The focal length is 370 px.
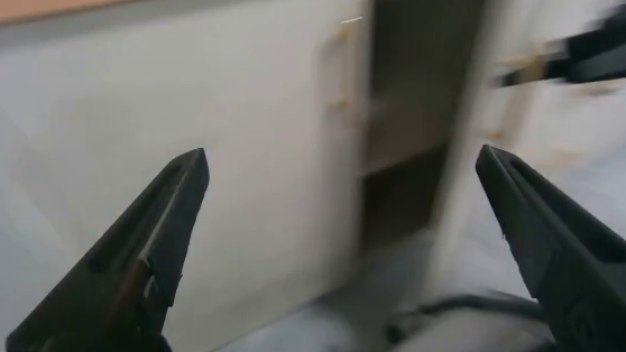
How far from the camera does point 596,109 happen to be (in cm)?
86.2

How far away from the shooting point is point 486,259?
3.247 ft

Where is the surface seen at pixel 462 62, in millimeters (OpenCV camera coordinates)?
(238, -181, 577)

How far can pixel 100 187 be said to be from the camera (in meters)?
0.417

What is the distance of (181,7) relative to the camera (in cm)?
34.2

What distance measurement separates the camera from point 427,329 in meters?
0.636

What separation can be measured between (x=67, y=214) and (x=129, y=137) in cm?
11.9

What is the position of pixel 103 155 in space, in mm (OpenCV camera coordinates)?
(-227, -22, 397)

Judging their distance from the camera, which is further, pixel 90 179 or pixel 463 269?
pixel 463 269

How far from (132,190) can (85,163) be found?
6.2 centimetres

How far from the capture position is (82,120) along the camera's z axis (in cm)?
36.5

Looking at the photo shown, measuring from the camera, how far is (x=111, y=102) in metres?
0.368

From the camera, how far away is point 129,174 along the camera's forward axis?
1.395ft

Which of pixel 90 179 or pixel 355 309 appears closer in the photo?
pixel 90 179

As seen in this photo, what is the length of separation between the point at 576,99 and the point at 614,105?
227 millimetres

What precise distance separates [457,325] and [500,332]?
7.2 centimetres

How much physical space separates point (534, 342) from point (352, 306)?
37.9cm

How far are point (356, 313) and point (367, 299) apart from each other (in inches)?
1.75

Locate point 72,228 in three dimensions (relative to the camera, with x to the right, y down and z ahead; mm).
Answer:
(-282, 61, 429)

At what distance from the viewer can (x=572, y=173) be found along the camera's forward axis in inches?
40.37
